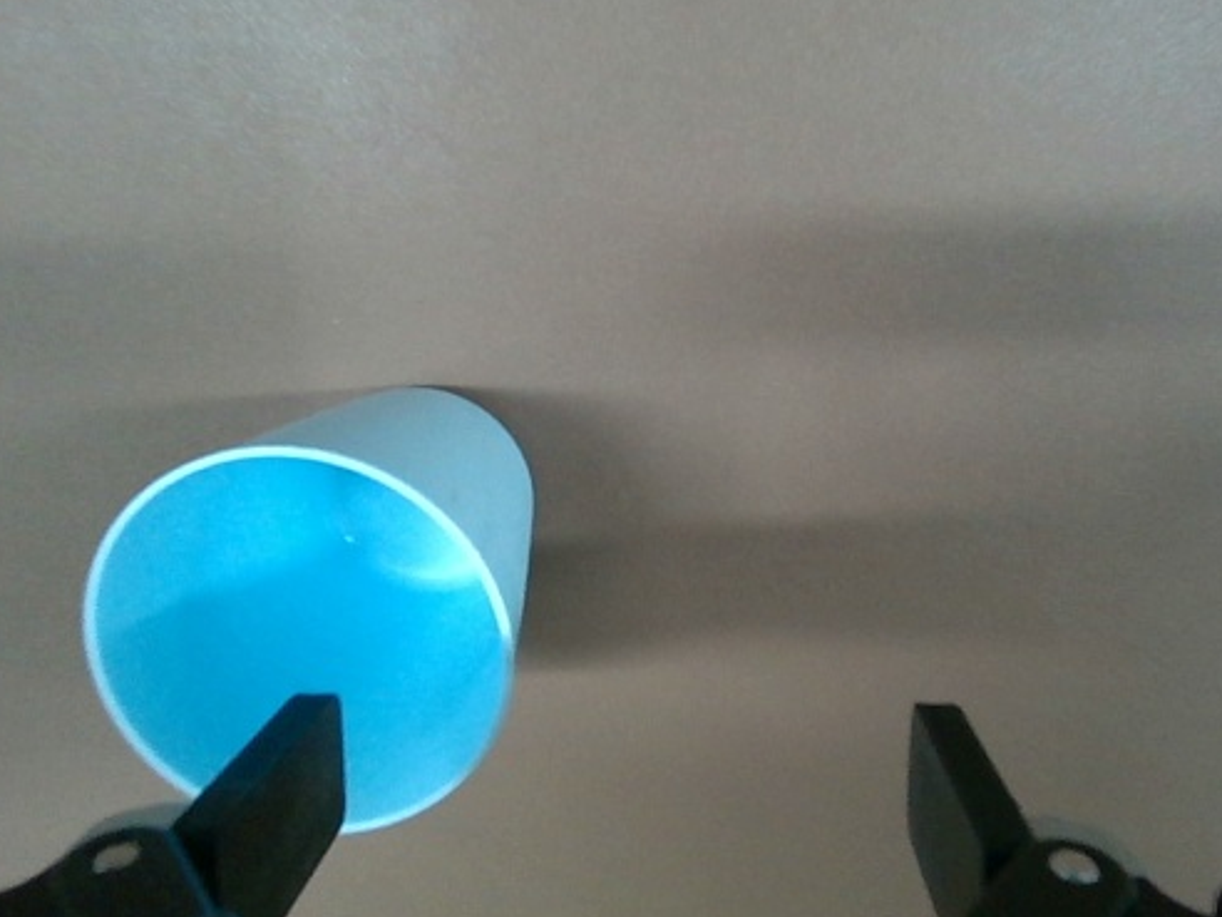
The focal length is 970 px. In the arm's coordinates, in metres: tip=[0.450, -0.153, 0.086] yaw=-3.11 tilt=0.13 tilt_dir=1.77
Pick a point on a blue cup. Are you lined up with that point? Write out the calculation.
Blue cup: at (311, 617)
Spot straight below the gripper: (641, 552)
Offset right in the image ≈ -0.077 m
Offset up in the image ≈ -0.004 m
Image right, in the arm's axes = (cos(yaw), sin(yaw)) = (cos(-3.11), sin(-3.11)) = (-1.000, -0.032)
Image up, in the arm's axes = (-sin(yaw), cos(yaw)) = (0.032, -1.000)
Move = offset right × image right + offset up × image up = -0.077 × (-1.000, -0.032) + (-0.004) × (0.032, -1.000) = (0.077, 0.006) m
New position = tip + move = (0.450, -0.153) + (0.077, 0.006) = (0.527, -0.147) m
Length of the move = √(0.077² + 0.006²) = 0.077 m
Lined up (within 0.02 m)? 0.077 ≥ 0.02, so no
